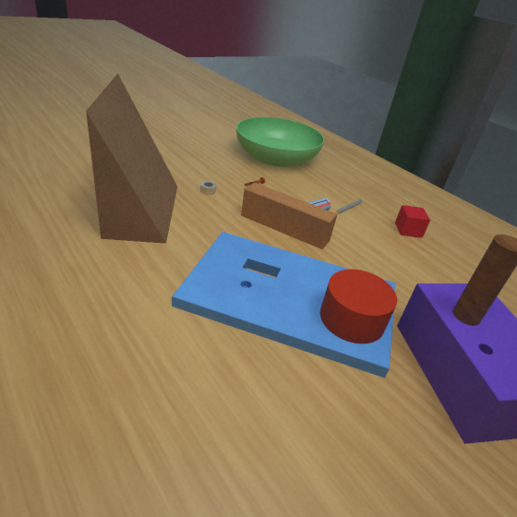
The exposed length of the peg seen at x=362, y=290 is 0.028 metres.
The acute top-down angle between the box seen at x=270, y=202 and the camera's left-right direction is 30 deg.
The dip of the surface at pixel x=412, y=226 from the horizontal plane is 90 deg.
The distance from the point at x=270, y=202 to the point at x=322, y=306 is 0.136 metres.
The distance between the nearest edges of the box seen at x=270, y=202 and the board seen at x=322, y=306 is 0.032 metres.
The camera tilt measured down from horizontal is 36 deg.
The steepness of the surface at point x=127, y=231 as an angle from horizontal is 90 deg.
